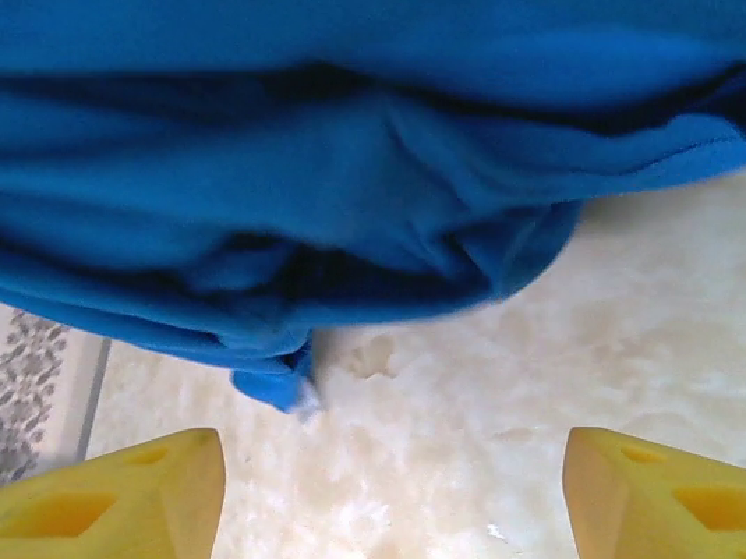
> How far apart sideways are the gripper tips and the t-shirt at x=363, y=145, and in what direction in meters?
left 0.008
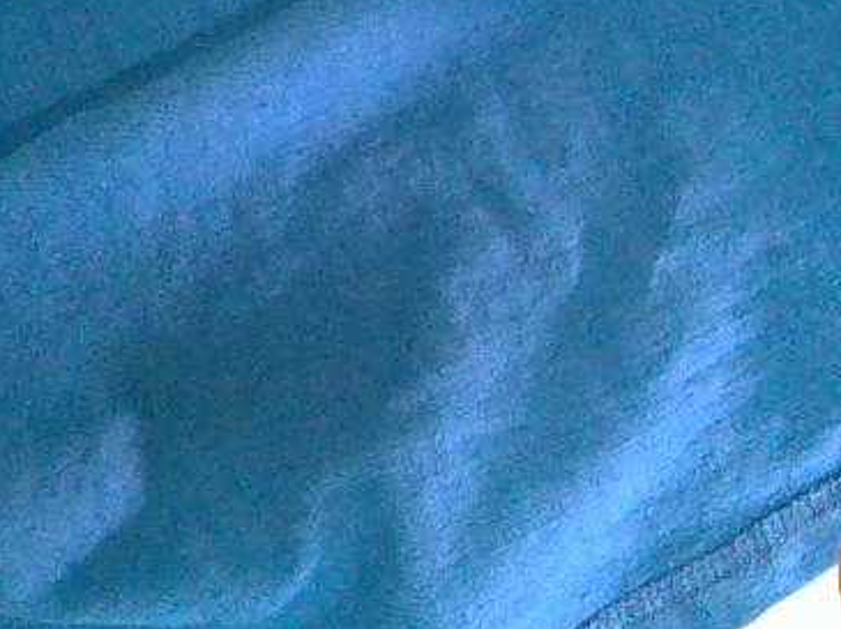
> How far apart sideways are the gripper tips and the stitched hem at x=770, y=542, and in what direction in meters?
right 0.082
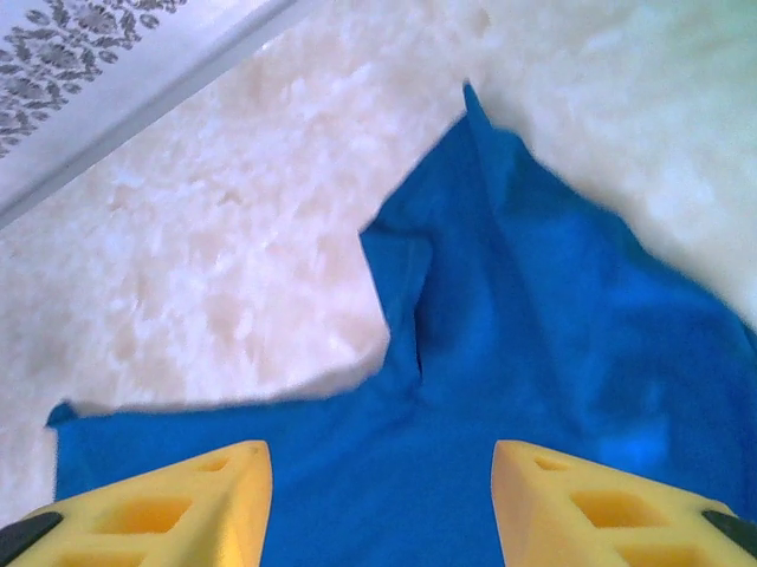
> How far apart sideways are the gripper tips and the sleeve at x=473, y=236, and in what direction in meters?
right 0.053
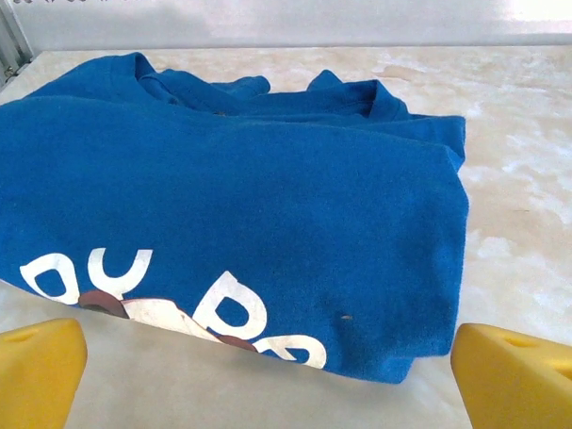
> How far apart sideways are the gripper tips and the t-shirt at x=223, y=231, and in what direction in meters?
left 0.018
